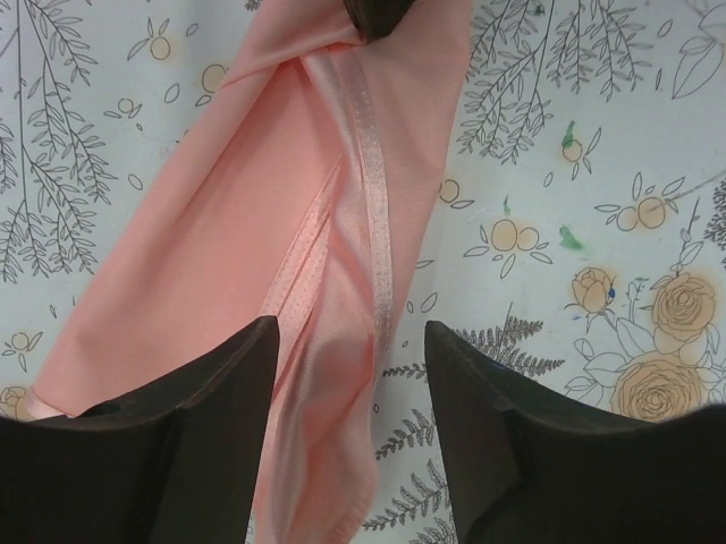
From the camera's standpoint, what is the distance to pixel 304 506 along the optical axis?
16.9 cm

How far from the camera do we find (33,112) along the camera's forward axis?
0.18 m

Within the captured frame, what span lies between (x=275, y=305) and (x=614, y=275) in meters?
0.14

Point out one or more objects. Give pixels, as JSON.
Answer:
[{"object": "cloth", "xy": [329, 204]}]

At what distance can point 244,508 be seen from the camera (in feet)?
0.36

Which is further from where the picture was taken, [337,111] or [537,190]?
[537,190]

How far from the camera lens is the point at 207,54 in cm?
17.4

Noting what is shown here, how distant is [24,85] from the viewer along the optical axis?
17.6cm

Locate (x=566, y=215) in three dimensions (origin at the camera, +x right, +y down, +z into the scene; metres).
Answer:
(0.087, -0.025, 0.181)

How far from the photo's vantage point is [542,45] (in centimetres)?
17.3

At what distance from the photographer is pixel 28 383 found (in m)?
0.19

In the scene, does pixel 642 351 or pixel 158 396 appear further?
pixel 642 351

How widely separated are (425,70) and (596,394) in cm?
15.2

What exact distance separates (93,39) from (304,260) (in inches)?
4.75

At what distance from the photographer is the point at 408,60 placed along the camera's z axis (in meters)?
0.16

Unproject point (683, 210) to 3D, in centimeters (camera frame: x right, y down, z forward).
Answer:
(13.5, -2.7, 18.0)

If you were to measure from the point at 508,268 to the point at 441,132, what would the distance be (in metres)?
0.06

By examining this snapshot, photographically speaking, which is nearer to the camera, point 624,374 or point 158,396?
point 158,396
